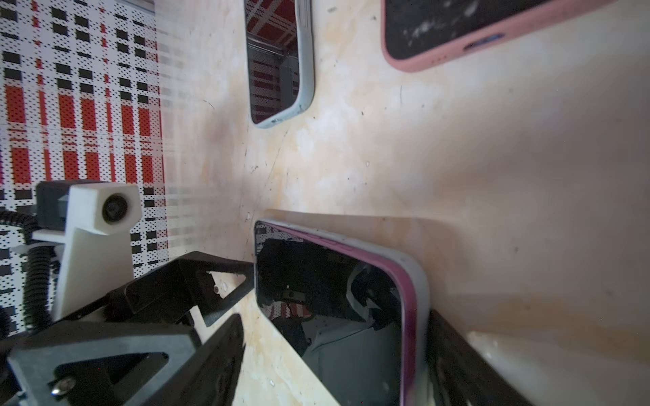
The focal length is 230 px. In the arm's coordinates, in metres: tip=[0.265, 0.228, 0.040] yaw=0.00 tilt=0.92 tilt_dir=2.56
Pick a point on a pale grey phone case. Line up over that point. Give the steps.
Pale grey phone case: at (418, 281)
Going straight down, the gripper lands at: (352, 314)
Error right in the picture ≈ 0.028 m
Error up in the picture ≈ 0.019 m
Picture right, in the arm's axes = (cos(yaw), sin(yaw)) = (cos(0.00), sin(0.00)) = (1.000, 0.000)
Picture up, in the arm's axes = (-sin(yaw), cos(yaw)) = (0.000, 1.000)
Move = error right × picture right + error up × picture up = 0.028 × (1.000, 0.000) + 0.019 × (0.000, 1.000) = (0.028, 0.019) m
Target = tip + move = (0.265, 0.228) + (0.028, 0.019) = (0.293, 0.247) m
Length of the move = √(0.028² + 0.019²) = 0.034 m
Lined up before moving (within 0.02 m)? 0.034 ≥ 0.02, so no
